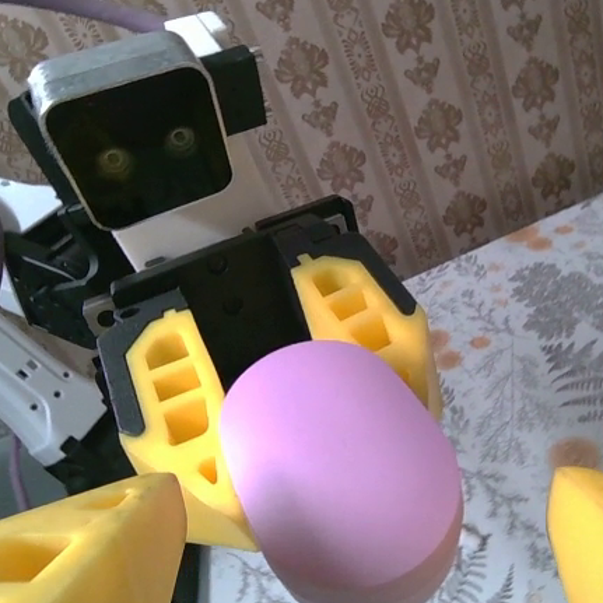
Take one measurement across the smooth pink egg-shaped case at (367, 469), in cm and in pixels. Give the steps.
Real span ~ 3.9 cm
Opposite edges: (251, 528), (443, 432)
Apparent span = sqrt((443 - 251)**2 + (528 - 432)**2) = 215 px
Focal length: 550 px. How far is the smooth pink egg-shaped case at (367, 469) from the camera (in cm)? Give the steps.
Depth = focal length * real span / apparent span = 550 * 3.9 / 215 = 10.0 cm
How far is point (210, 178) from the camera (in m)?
0.156
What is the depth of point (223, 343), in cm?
18.2
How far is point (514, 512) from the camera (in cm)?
41.6
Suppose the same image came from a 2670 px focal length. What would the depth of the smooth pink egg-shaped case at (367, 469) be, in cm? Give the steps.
Depth = focal length * real span / apparent span = 2670 * 3.9 / 215 = 48.4 cm
